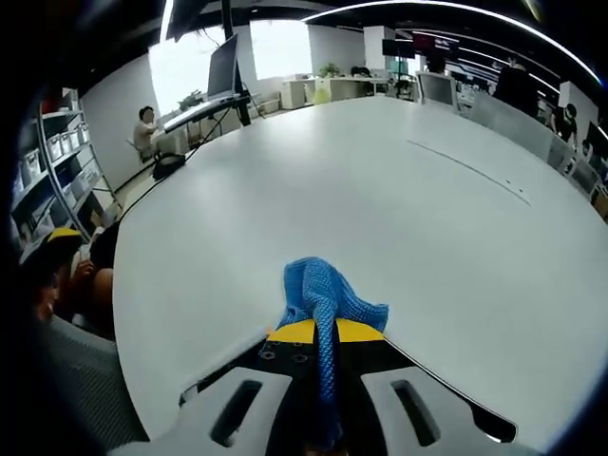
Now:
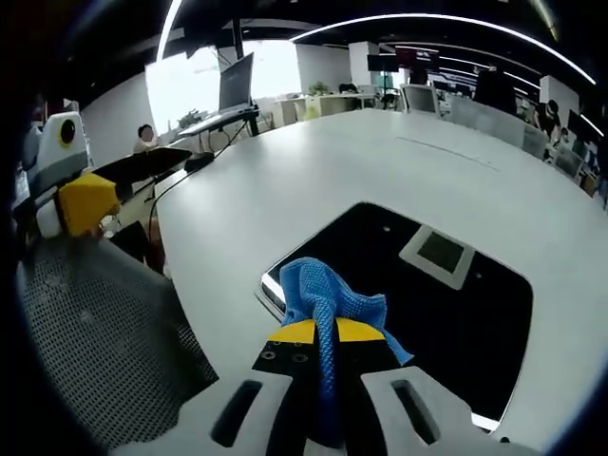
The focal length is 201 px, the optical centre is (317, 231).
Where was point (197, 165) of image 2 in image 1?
[166, 172]
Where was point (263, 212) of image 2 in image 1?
[195, 281]
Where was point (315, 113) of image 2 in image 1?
[325, 96]
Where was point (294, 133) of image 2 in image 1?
[282, 127]
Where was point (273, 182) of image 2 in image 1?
[221, 221]
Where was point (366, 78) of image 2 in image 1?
[380, 62]
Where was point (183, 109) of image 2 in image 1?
[186, 91]
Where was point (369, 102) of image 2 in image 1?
[381, 86]
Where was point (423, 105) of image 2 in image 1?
[439, 96]
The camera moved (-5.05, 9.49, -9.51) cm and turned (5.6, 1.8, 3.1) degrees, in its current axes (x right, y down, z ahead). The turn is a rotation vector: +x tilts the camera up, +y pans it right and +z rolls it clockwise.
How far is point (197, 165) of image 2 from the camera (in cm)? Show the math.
Match in image 1: (166, 172)
Lens distortion: too large to triangulate
Depth by eye ≈ 46.5 cm
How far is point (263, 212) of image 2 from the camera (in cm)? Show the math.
Match in image 1: (195, 281)
Lens distortion: too large to triangulate
Depth by eye ≈ 25.0 cm
